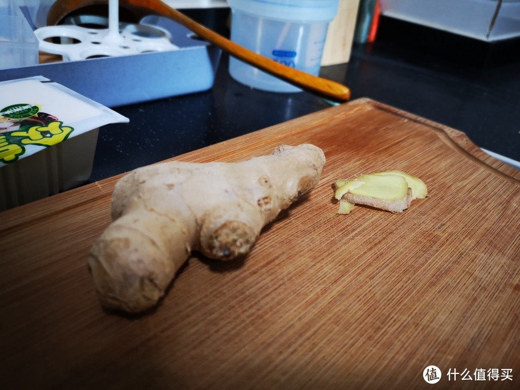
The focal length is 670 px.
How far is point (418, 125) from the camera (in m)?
0.416
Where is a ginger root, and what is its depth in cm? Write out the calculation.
Pixel: (192, 219)
Opposite edges: (91, 272), (320, 150)
Span in pixels = sqrt((320 - 91)**2 + (272 - 150)**2) = 259 px
True span ~ 10.4 cm
Distance from the camera = focal length * true span / span in pixels = 670 * 10.4 / 259 = 26.9 cm
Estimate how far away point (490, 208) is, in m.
0.339
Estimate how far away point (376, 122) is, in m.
0.411
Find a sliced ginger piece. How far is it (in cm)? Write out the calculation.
Pixel: (379, 191)
Opposite edges: (334, 194), (426, 187)
Span in pixels = sqrt((426 - 334)**2 + (194 - 187)**2) = 92 px
True span ~ 4.5 cm
Distance from the camera = focal length * true span / span in pixels = 670 * 4.5 / 92 = 32.8 cm
